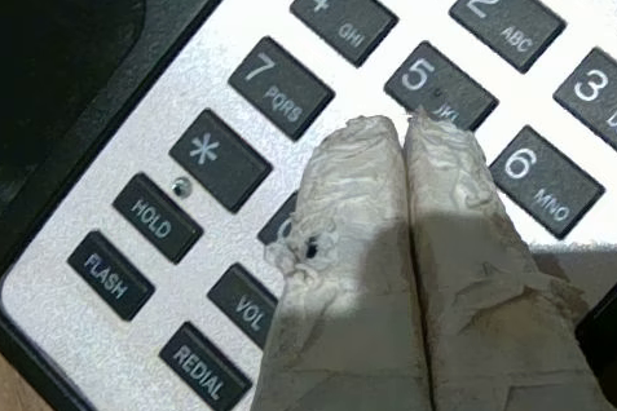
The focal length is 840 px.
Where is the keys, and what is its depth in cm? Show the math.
Position in the image: (448, 82)
Opposite edges: (403, 64), (477, 124)
Span in the image = √((477 - 403)² + (124 - 64)²) = 95 px
Real span ≈ 1.4 cm
Distance = focal length × real span / span in the image = 840 × 1.4 / 95 = 12.4 cm
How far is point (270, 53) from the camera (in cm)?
13.2
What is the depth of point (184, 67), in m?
0.136
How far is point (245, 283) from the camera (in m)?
0.131
